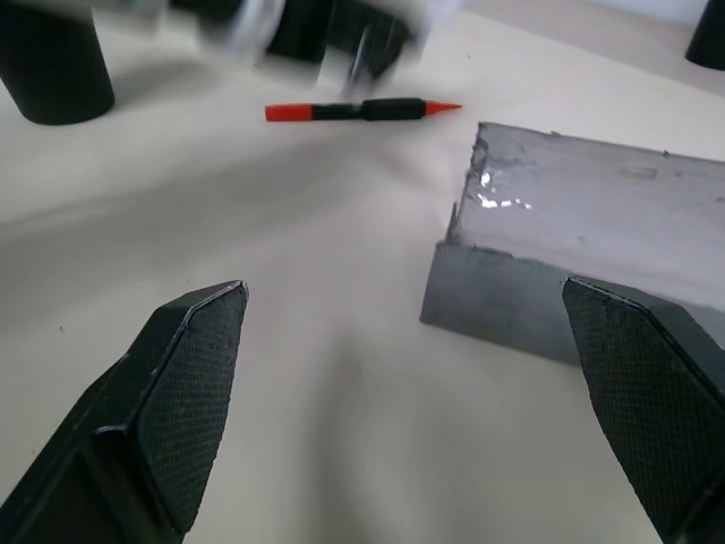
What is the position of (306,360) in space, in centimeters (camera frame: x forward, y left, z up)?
(16.3, 1.9, -3.2)

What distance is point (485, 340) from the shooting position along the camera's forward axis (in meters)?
0.173

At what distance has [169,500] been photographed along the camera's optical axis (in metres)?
0.063

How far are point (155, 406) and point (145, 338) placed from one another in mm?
12

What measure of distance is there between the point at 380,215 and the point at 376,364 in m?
0.087

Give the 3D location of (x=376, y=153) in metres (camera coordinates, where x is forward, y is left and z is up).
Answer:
(0.272, -0.011, 0.072)

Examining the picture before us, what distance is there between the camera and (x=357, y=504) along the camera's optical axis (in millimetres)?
127

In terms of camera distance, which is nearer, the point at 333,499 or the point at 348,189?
the point at 333,499

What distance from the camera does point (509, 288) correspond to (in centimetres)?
15.7

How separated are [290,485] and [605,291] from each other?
100 millimetres

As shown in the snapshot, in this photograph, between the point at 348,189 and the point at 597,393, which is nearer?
the point at 597,393

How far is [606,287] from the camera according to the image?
0.288ft

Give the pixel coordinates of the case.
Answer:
(589, 248)

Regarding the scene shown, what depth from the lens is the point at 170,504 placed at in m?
0.063

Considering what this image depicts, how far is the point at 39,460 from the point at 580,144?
21.6 cm

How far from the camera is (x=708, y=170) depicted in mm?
189

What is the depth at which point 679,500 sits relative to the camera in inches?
2.54

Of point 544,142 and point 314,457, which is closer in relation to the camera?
point 314,457
